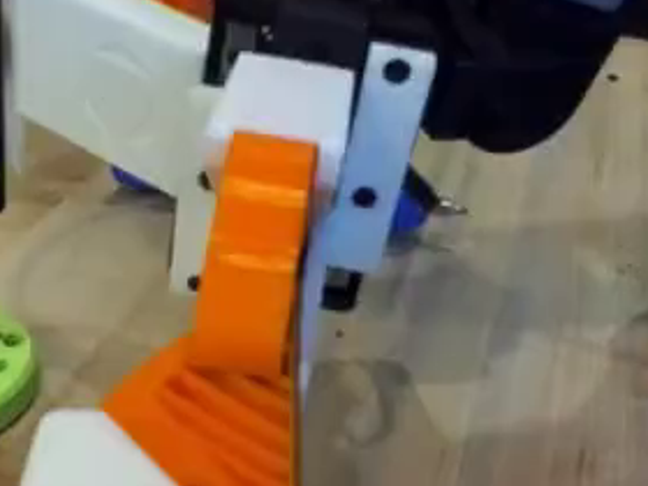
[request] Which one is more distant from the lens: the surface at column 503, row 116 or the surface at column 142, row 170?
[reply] the surface at column 503, row 116
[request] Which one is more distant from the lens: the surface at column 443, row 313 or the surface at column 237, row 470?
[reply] the surface at column 443, row 313
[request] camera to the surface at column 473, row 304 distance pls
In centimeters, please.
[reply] 49.3 centimetres
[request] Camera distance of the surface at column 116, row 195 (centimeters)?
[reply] 55.8 centimetres
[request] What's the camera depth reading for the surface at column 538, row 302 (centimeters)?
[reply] 50.1 centimetres
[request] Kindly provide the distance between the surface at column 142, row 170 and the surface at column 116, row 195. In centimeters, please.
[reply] 27.9 centimetres
